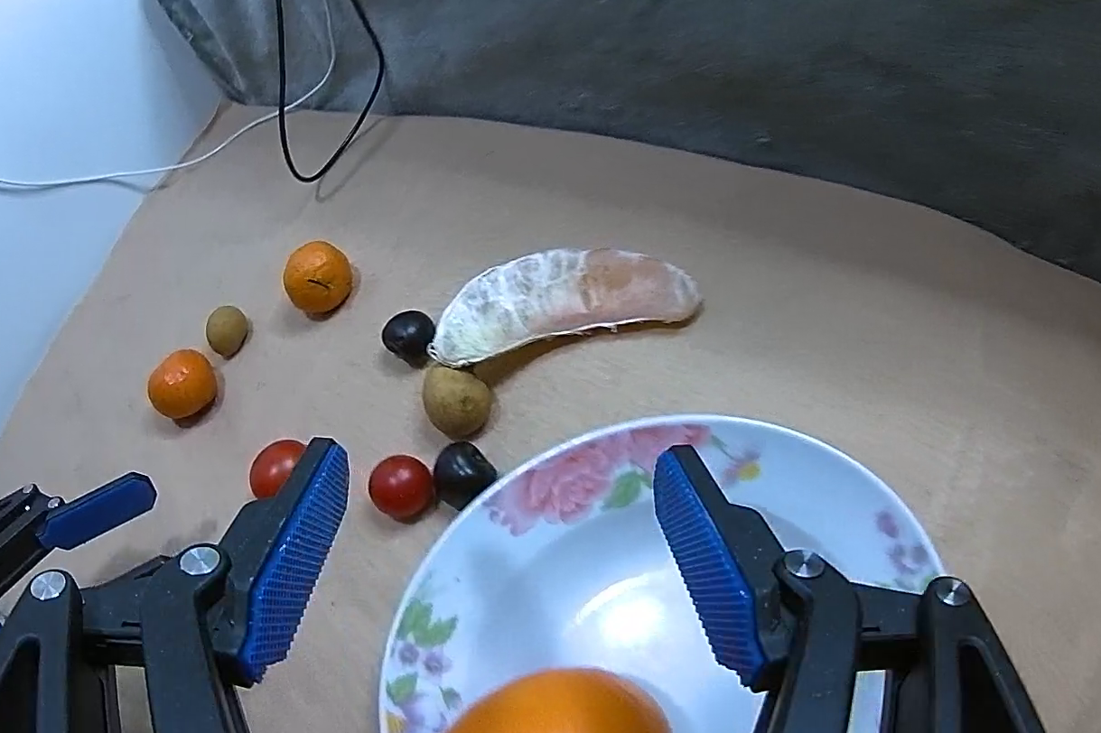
The actual length of the peeled pomelo segment is close to 10 centimeters.
Side to side, the width of the peeled pomelo segment is about 4 centimeters.
Between the flowered plate seen at column 555, row 571 and the peeled pomelo segment seen at column 560, row 290, the distance is 11 centimeters.
